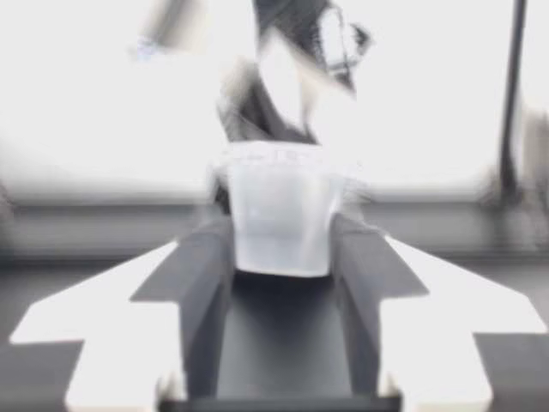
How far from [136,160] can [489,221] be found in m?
0.545

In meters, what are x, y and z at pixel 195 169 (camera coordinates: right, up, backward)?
(-0.158, 0.055, -0.899)

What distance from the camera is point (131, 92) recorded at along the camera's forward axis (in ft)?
2.764

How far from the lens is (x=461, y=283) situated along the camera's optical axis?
7.7cm

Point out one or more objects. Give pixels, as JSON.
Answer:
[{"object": "cup", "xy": [281, 218]}]

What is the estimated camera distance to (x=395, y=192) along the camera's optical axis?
90.0cm

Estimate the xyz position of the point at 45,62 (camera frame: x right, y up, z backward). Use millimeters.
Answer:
(-366, 210, -814)

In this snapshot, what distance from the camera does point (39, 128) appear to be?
853 mm

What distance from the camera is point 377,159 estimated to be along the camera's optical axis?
2.919ft

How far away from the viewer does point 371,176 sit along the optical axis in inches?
35.48

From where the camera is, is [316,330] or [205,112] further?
[205,112]

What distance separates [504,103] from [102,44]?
588mm

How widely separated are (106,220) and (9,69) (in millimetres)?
279

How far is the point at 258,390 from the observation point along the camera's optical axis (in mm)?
420

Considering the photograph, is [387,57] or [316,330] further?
[387,57]

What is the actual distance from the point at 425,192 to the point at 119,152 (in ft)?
1.638

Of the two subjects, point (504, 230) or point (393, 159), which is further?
point (393, 159)

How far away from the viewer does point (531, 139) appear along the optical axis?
78.8 centimetres
